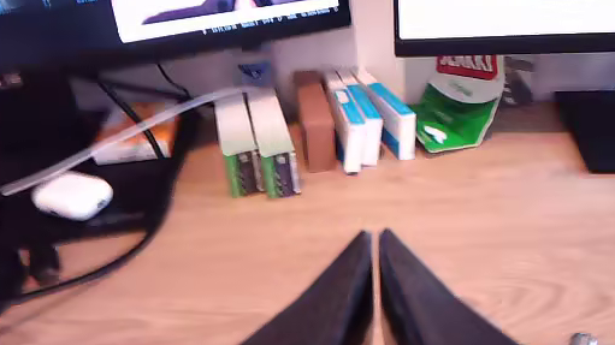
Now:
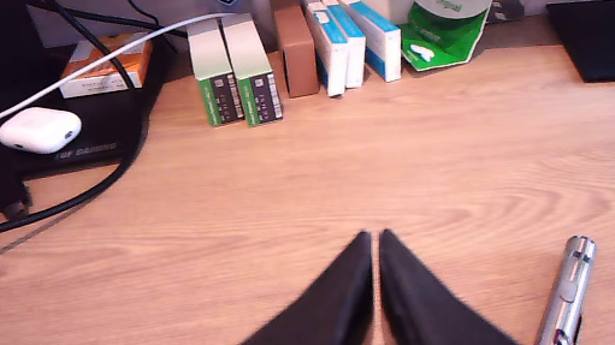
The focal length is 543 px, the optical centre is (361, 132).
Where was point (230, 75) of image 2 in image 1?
[255, 152]
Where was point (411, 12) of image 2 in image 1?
[425, 93]
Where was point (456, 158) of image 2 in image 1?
[466, 244]
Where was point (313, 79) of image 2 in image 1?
[331, 156]
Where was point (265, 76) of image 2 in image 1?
[287, 154]
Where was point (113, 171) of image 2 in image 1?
[140, 241]
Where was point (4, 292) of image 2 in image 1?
out of view
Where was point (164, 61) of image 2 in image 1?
[190, 129]
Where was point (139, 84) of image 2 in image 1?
[167, 154]
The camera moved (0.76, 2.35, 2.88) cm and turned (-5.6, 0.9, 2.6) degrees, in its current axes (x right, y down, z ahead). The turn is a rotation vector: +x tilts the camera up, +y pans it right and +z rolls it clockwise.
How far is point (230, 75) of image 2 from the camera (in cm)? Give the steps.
In image 1: (255, 152)
Lens distortion: small
Corrected for the turn = (255, 152) rotated by (5.6, -0.9, -2.6) degrees = (246, 104)
Disparity in y = 104 - 75 = 29 px
Pixels from centre = 104 - 132 = -28 px
Depth = (focal length · move down - pixels from centre · move ahead) / disparity = (543 · 2.35 - (-28) · 2.88) / 29 = (1276.05 - (-80.64)) / 29 = 1356.69 / 29 = 46.8 cm
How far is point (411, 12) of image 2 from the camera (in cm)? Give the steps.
In image 1: (425, 93)
Lens distortion: small
Corrected for the turn = (425, 93) rotated by (5.6, -0.9, -2.6) degrees = (414, 37)
Disparity in y = 37 - 12 = 25 px
Pixels from centre = 37 - 132 = -95 px
Depth = (focal length · move down - pixels from centre · move ahead) / disparity = (543 · 2.35 - (-95) · 2.88) / 25 = (1276.05 - (-273.6)) / 25 = 1549.65 / 25 = 62.0 cm
